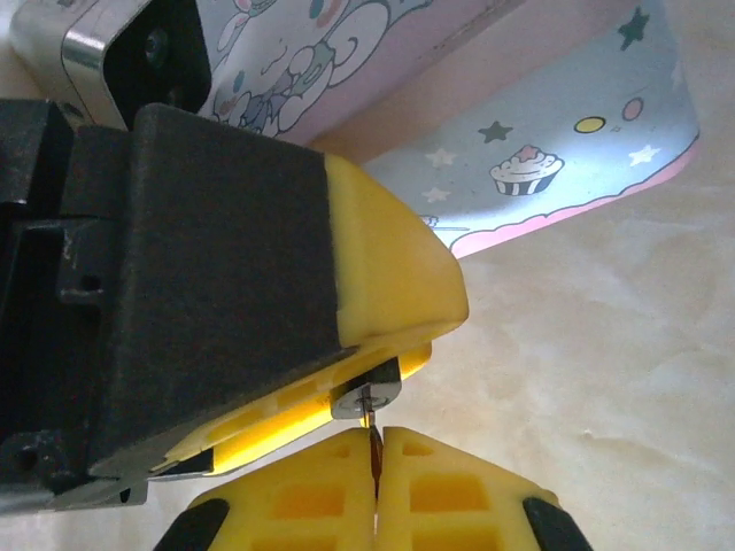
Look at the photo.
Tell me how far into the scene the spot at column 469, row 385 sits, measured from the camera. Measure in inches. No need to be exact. 6 inches.
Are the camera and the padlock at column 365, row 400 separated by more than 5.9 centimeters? Yes.
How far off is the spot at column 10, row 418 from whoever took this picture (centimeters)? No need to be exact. 6 centimeters.
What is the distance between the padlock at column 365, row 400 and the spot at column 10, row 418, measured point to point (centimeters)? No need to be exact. 6 centimeters.
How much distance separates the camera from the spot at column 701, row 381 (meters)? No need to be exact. 0.12 meters.
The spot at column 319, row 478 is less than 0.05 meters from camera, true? No.
